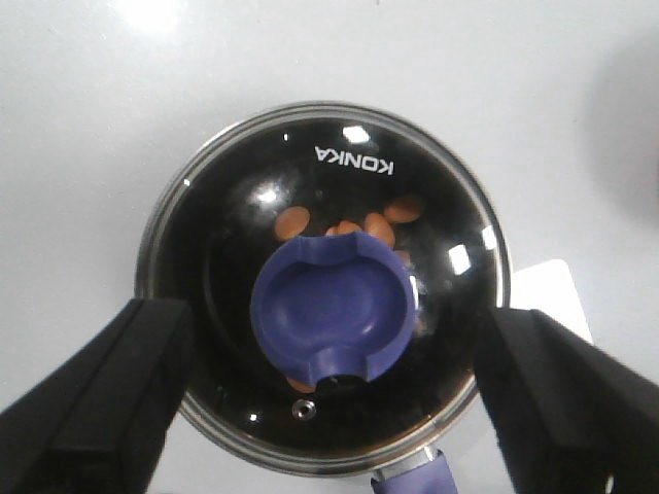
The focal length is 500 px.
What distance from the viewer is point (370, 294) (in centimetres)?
19.1

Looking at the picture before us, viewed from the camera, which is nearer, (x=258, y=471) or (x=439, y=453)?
(x=439, y=453)

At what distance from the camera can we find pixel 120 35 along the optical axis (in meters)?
0.311

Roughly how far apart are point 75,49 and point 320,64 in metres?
0.149

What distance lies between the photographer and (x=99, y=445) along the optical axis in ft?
0.229

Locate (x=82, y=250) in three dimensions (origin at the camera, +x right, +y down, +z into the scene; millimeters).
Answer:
(-153, 16, 315)

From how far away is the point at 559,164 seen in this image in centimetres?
32.6

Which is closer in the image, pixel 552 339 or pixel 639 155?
pixel 552 339

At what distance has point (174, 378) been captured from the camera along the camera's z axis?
96 mm

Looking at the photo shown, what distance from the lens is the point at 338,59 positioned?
318 millimetres

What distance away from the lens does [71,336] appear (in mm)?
316

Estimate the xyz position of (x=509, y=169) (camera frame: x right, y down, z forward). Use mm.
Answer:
(114, -35, 325)

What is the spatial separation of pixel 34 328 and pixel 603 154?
0.374 metres

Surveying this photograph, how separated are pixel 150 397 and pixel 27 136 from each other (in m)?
0.288

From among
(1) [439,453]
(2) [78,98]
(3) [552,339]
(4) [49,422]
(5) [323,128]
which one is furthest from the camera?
(2) [78,98]

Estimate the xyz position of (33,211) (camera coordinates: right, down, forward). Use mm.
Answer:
(-183, -8, 313)

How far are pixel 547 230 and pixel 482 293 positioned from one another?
0.383 ft

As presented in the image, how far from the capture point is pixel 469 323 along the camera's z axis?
23.8cm

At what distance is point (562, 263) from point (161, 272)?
0.246 m

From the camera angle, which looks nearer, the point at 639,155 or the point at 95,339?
the point at 95,339

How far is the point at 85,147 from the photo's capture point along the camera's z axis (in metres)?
0.313

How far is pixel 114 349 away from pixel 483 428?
0.966 ft

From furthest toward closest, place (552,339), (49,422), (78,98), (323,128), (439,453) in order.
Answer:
(78,98) → (439,453) → (323,128) → (552,339) → (49,422)
